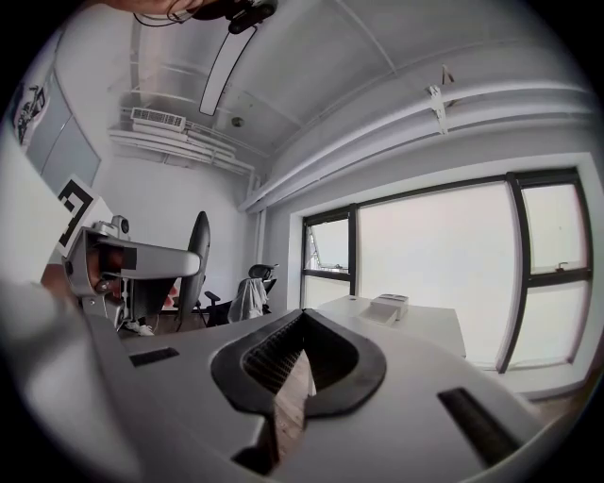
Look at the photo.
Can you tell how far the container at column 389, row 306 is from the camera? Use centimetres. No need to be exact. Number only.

72

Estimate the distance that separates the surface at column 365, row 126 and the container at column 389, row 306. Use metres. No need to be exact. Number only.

1.15

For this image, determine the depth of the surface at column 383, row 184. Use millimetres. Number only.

1128

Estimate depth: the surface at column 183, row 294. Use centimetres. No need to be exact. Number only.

11

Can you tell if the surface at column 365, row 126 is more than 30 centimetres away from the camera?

Yes

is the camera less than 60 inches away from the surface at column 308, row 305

No

